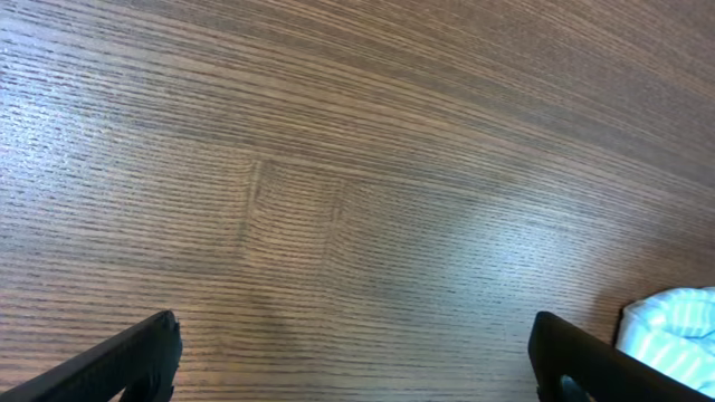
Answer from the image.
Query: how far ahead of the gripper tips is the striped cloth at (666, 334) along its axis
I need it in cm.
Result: The forward offset of the striped cloth at (666, 334) from the gripper's fingertips along the tool axis is 9.0 cm.
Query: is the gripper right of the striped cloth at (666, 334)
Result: No
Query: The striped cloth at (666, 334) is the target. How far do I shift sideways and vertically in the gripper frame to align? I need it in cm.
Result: To center the striped cloth at (666, 334) on the tool axis, the gripper moves 18.8 cm right and 9.6 cm down.
